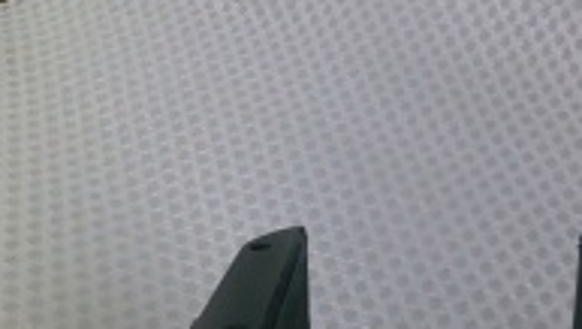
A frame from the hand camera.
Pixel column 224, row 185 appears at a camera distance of 15 centimeters.
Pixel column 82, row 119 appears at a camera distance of 18 centimeters.
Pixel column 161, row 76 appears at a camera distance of 18 centimeters.
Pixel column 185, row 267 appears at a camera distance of 14 centimeters.
